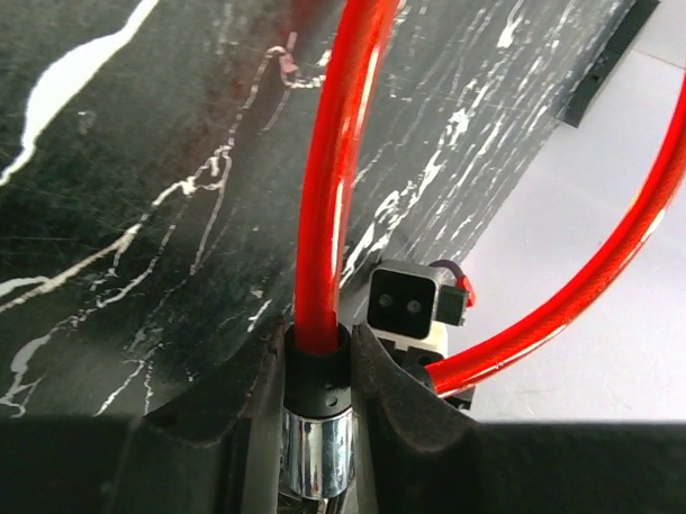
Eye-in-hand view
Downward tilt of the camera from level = 17 deg
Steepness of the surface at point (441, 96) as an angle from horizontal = 0 deg
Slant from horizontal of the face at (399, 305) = 80 deg
